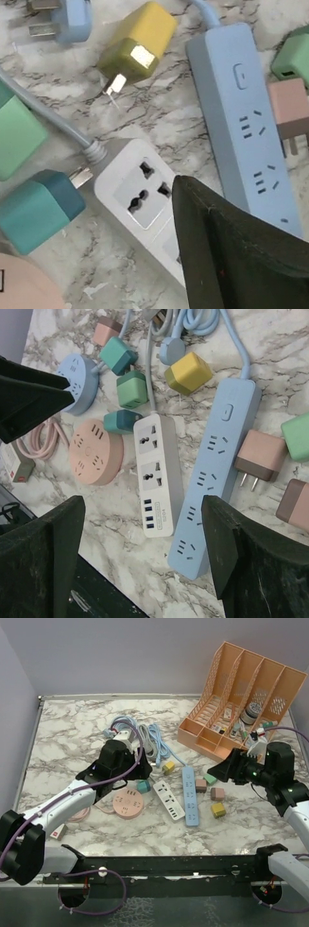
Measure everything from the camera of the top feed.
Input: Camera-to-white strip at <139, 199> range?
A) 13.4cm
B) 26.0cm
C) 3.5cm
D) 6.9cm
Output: B
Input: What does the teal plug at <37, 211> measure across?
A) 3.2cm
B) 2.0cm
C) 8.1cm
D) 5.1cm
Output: A
